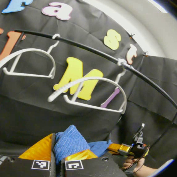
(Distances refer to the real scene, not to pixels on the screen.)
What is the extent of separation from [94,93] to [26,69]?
0.544 metres

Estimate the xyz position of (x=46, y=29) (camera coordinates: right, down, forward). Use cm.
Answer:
(-22.3, -42.2, 46.4)

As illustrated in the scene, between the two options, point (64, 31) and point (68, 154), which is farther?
point (64, 31)

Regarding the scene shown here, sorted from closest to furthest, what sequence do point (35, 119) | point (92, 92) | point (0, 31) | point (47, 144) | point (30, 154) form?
point (30, 154), point (47, 144), point (0, 31), point (35, 119), point (92, 92)

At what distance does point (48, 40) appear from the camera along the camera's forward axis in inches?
19.60

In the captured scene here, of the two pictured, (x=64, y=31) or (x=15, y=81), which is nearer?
(x=15, y=81)

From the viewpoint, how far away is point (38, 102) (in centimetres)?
57.5

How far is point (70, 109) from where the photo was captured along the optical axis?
72.5cm

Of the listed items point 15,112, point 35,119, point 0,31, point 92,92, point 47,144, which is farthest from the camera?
point 92,92

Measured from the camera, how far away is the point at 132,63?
959 mm

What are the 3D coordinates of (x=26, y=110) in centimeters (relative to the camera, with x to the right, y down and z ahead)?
(-40.5, 16.6, 54.3)

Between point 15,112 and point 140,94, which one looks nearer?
point 15,112

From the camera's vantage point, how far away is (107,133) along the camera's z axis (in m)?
1.027

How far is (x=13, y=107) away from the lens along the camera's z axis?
48.9 centimetres

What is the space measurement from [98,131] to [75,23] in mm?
1127

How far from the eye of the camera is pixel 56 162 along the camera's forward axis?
2.60 inches

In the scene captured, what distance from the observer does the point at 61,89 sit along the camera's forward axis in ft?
0.577

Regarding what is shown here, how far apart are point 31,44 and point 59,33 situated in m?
0.192

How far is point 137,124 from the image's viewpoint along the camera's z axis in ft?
3.475

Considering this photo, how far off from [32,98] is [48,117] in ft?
0.703

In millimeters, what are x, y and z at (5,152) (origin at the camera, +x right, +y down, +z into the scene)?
(-813, 810, 558)

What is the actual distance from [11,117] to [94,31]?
3.128 feet

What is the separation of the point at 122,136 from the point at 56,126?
834mm
